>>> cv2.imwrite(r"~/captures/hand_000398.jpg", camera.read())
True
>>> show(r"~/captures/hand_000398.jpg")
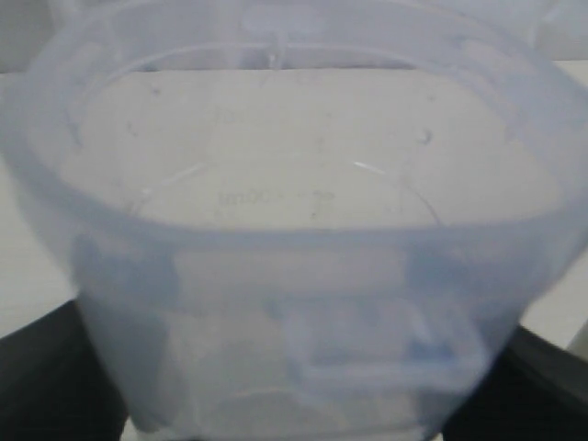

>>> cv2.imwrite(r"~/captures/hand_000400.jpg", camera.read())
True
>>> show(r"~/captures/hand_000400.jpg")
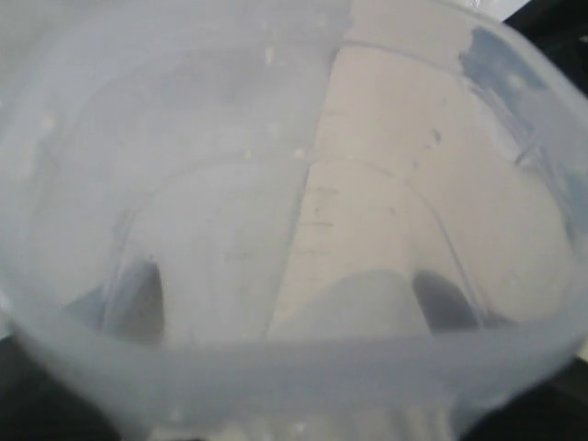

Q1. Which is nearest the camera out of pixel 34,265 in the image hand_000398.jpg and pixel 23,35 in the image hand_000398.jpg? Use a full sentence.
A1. For pixel 34,265 in the image hand_000398.jpg versus pixel 23,35 in the image hand_000398.jpg, closer to the camera is pixel 34,265 in the image hand_000398.jpg.

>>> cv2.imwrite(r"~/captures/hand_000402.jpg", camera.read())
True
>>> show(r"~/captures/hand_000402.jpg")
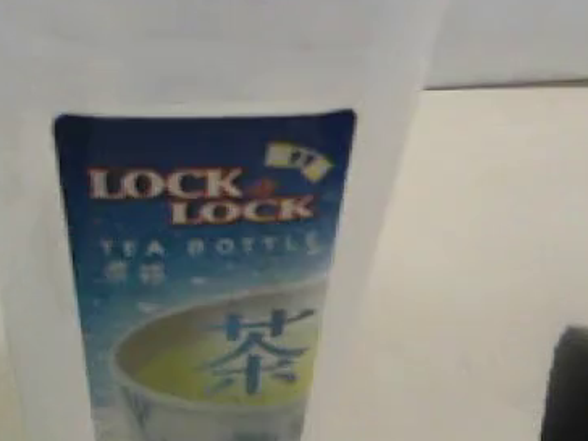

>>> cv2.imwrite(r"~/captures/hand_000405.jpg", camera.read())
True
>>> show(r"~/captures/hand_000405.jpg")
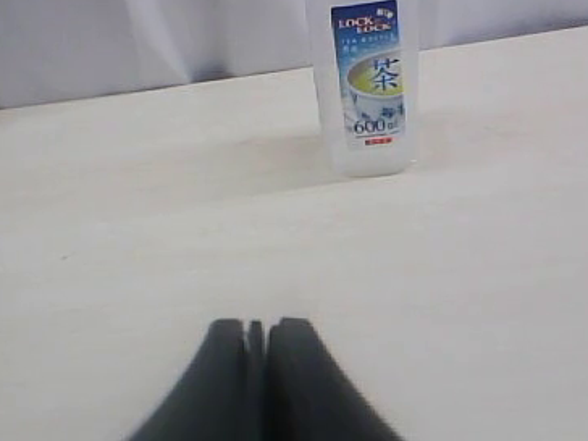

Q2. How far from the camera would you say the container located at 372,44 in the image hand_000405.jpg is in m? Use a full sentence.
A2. The container located at 372,44 in the image hand_000405.jpg sits 0.470 m from the camera.

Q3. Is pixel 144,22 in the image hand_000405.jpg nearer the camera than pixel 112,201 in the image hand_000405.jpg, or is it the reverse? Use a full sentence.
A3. Measured from the camera, the closer of pixel 144,22 in the image hand_000405.jpg and pixel 112,201 in the image hand_000405.jpg is pixel 112,201 in the image hand_000405.jpg.

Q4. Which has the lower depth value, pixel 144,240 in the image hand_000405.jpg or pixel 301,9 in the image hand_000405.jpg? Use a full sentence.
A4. For pixel 144,240 in the image hand_000405.jpg versus pixel 301,9 in the image hand_000405.jpg, closer to the camera is pixel 144,240 in the image hand_000405.jpg.

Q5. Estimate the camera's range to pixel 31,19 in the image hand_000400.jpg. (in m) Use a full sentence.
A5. Looking through the camera, pixel 31,19 in the image hand_000400.jpg is about 0.402 m away.

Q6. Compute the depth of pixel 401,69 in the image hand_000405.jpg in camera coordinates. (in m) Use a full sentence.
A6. Measured from the camera, pixel 401,69 in the image hand_000405.jpg is 0.481 m away.

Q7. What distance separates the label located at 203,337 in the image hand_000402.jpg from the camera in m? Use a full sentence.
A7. The distance between the camera and the label located at 203,337 in the image hand_000402.jpg comes out to 0.124 m.

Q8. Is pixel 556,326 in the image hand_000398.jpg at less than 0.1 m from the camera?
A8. no

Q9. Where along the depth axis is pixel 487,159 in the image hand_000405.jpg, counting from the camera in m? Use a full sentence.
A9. The estimated depth of pixel 487,159 in the image hand_000405.jpg from the camera is 0.524 m.

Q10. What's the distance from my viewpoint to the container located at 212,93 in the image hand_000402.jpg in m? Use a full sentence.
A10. Along the camera's viewing axis, the container located at 212,93 in the image hand_000402.jpg is 0.095 m out.

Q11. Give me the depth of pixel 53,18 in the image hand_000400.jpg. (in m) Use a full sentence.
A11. The depth at pixel 53,18 in the image hand_000400.jpg is 0.402 m.

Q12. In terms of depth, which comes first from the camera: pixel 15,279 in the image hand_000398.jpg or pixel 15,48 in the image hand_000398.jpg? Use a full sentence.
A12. Between pixel 15,279 in the image hand_000398.jpg and pixel 15,48 in the image hand_000398.jpg, the one closer to the camera is pixel 15,279 in the image hand_000398.jpg.

